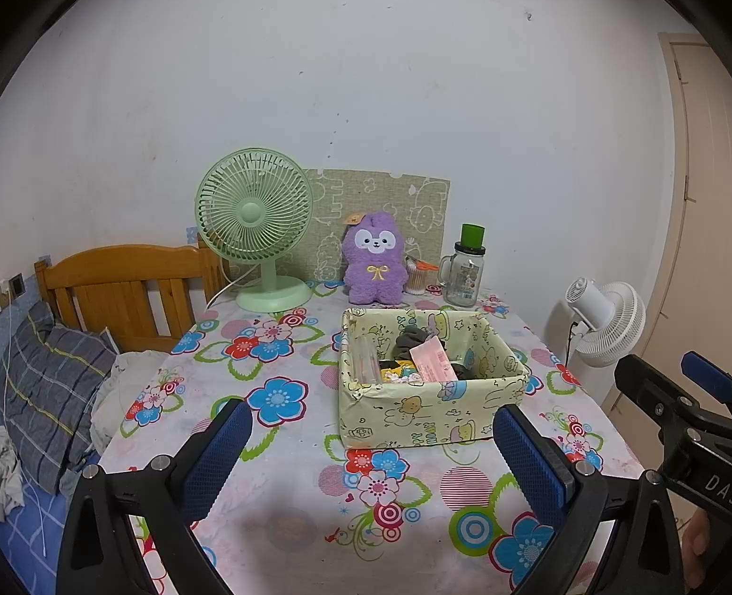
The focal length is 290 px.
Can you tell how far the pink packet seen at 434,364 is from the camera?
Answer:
Around 0.329 meters
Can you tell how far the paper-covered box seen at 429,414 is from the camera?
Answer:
Around 0.261 meters
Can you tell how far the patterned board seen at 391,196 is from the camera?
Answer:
Around 0.684 meters
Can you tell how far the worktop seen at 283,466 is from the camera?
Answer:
Around 0.258 meters
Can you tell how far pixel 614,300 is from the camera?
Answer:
Around 0.646 meters
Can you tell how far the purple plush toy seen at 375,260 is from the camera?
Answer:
Around 0.618 meters
